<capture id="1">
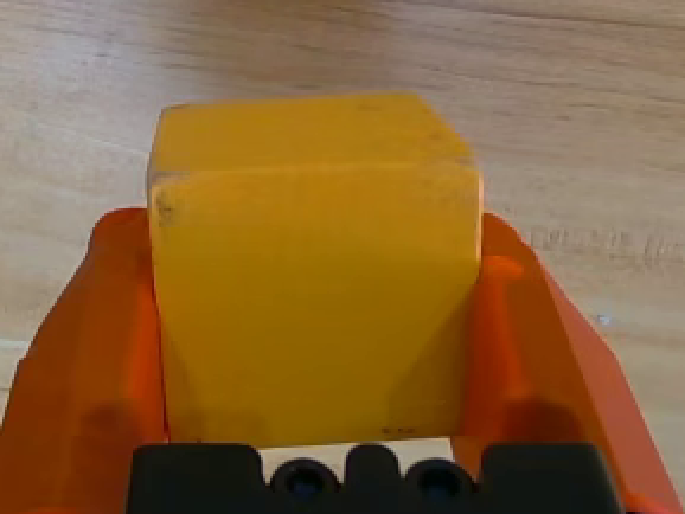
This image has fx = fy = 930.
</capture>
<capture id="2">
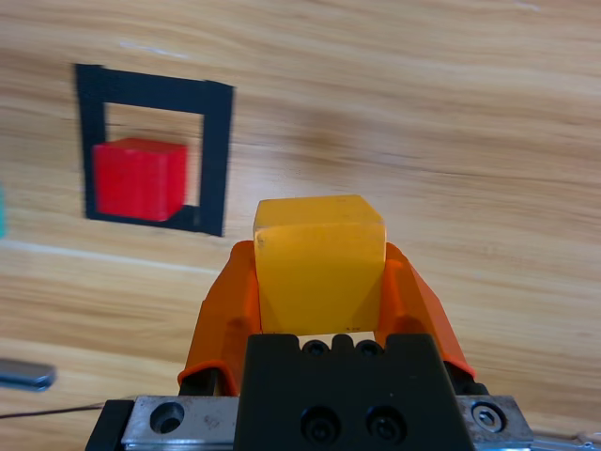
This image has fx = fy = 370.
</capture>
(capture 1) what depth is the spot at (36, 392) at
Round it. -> 10 cm.
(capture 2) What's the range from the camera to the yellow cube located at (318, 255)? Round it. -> 11 cm.
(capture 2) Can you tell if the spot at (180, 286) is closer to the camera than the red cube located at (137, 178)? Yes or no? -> No.
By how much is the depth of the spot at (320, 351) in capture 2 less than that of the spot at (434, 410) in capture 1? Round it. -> 5 cm.
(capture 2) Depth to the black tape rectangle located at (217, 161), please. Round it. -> 25 cm.
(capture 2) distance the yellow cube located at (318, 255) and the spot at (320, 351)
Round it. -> 4 cm.
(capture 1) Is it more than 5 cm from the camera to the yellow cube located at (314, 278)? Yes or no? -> Yes.
